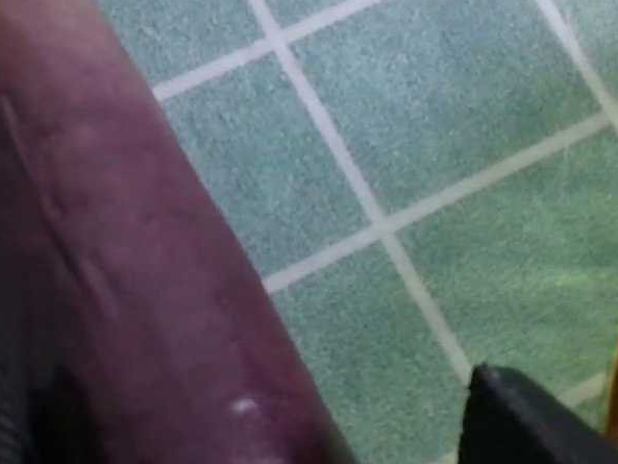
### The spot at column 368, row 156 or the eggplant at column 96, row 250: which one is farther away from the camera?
The spot at column 368, row 156

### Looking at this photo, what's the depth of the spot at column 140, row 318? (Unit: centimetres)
10.1 cm

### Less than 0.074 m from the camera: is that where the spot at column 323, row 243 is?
No

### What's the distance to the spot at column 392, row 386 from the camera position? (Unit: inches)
6.1 in

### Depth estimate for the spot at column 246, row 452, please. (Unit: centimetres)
9.8 cm

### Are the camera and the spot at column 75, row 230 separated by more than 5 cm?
Yes

